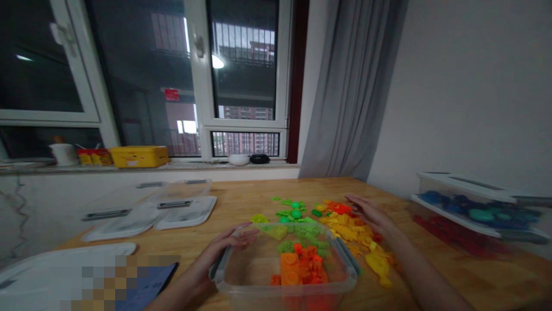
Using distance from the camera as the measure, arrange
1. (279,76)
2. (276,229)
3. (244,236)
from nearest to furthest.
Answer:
(244,236), (276,229), (279,76)

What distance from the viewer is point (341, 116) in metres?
0.899

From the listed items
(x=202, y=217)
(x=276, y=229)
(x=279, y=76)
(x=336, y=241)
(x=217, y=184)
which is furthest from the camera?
(x=279, y=76)

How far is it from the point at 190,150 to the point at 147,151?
3.333m

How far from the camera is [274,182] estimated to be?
96.2 cm

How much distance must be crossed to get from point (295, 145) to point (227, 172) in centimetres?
50.9

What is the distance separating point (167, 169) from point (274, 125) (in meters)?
0.783

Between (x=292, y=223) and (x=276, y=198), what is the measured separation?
0.737 feet

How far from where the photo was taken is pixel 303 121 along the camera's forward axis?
93.8 cm

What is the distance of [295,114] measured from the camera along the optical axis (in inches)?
36.56

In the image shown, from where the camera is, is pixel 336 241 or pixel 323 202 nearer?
pixel 336 241

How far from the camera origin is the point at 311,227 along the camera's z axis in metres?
0.466

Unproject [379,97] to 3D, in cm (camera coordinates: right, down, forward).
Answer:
(64.8, -51.2, 89.8)

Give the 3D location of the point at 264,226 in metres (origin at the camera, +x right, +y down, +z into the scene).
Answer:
(-0.052, 0.317, 0.468)

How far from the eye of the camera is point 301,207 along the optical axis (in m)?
0.609

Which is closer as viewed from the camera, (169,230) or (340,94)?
(169,230)

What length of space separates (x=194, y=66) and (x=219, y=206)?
1076 mm

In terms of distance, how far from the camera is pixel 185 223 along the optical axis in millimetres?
489

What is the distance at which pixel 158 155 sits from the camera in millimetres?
832

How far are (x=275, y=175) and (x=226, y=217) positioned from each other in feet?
1.709

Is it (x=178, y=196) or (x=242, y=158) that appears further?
(x=242, y=158)

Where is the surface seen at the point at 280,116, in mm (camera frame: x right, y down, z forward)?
(2, -391, 1014)

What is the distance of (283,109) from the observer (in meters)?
1.013
